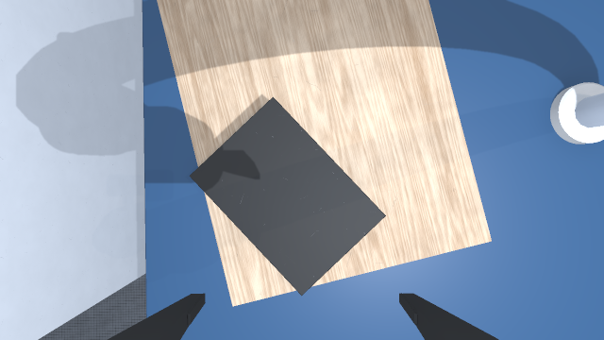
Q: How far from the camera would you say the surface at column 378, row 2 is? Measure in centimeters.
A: approx. 53.0 cm
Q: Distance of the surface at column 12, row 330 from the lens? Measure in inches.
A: approx. 24.5 in
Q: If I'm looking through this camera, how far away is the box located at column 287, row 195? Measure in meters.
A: approx. 0.458 m
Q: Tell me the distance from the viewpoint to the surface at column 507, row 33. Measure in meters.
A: approx. 0.528 m
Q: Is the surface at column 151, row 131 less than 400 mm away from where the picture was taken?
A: nope
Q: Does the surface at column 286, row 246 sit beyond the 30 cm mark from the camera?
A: yep
